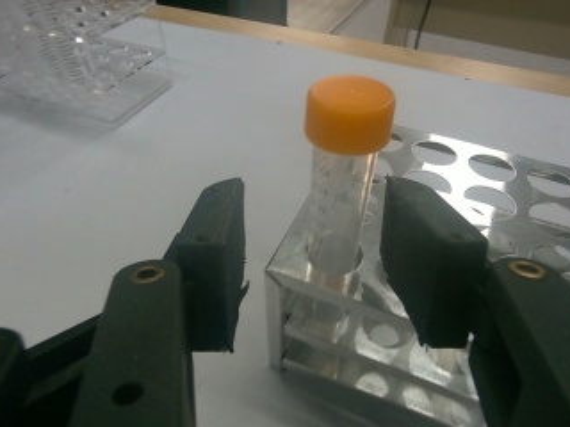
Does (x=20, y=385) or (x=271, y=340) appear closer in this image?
(x=20, y=385)

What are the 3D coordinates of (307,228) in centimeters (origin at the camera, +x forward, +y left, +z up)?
(13.5, -0.8, -0.5)

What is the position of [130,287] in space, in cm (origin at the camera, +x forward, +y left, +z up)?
(6.8, 2.7, -1.3)

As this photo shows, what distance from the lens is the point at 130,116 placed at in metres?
0.318

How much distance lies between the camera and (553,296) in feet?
0.214

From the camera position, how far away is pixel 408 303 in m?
0.089

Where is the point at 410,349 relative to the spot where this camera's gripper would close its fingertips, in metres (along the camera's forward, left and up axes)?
(0.023, -0.035, -0.041)

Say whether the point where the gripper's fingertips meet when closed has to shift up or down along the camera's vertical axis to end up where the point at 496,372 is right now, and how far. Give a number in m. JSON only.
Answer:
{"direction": "down", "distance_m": 0.022}

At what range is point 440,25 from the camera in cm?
135.1

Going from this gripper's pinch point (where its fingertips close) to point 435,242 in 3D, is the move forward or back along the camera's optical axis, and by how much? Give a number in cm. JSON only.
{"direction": "back", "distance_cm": 3.6}

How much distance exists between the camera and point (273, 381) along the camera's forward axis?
17.0 centimetres

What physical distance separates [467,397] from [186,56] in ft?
1.287

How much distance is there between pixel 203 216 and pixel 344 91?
0.044 metres

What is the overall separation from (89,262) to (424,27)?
1.489 m

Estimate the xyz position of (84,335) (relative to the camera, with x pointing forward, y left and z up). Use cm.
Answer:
(6.9, 3.6, -2.2)

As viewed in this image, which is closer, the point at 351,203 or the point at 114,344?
the point at 114,344

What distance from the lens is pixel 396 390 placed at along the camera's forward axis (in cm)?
15.5

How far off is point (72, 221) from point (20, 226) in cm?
2.9

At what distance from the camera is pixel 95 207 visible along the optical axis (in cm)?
24.3

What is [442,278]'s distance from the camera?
7.6cm

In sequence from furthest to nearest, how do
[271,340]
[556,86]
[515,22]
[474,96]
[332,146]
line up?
1. [515,22]
2. [556,86]
3. [474,96]
4. [271,340]
5. [332,146]

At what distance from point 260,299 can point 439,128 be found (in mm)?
212

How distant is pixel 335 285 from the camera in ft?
0.394

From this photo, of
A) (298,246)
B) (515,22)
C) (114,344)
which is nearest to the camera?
(114,344)

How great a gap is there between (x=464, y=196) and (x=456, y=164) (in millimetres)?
21

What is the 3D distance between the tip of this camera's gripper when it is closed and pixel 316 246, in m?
0.009

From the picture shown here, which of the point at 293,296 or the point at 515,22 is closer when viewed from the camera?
the point at 293,296
